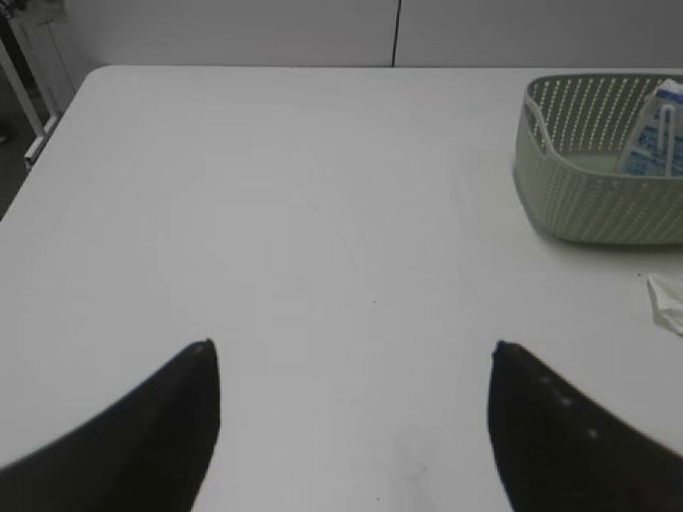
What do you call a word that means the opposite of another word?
An antonym
Which lies at a shorter distance from the camera: the basket @ [587, 196] or the surface at [583, 37]?
the basket @ [587, 196]
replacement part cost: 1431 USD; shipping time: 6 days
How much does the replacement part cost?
1431 USD
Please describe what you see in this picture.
Two dark gripper fingers reach over a mostly empty white table, with a greenish-grey basket holding a blue and white item near the top right.
distance camera the point @ [653, 140]
Roughly is fine.
460 mm
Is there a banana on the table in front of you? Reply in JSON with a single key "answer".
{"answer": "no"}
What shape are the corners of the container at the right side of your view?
Its visible corners are rounded.
